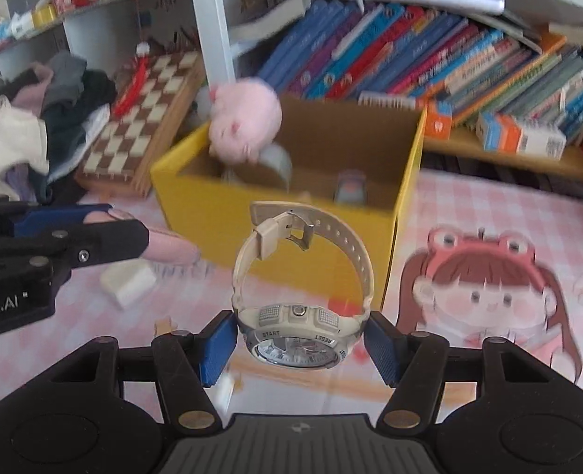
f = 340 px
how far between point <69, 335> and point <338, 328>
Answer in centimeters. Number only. 34.1
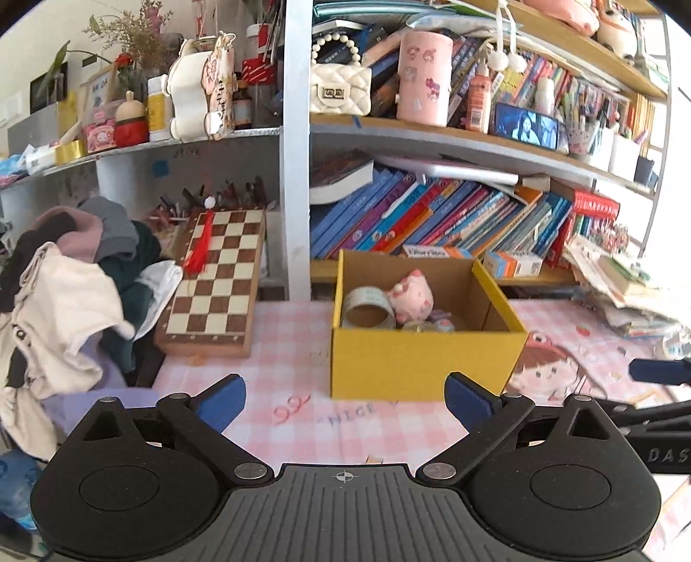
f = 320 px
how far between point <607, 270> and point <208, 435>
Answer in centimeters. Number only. 81.9
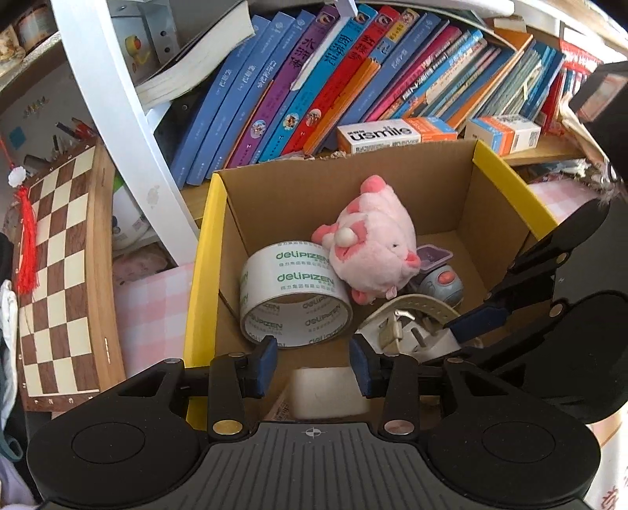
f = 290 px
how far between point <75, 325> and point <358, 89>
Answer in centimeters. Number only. 38.2
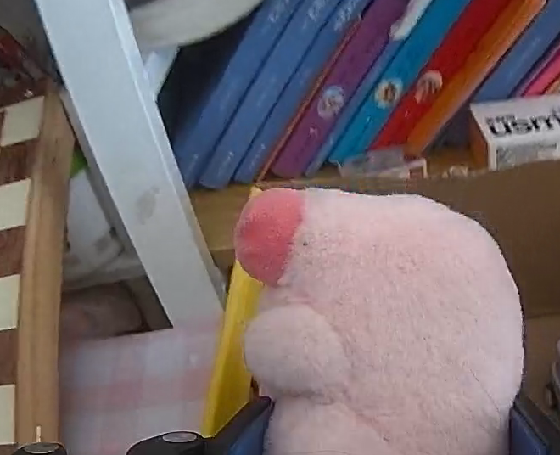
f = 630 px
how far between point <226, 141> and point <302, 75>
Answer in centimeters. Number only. 7.2
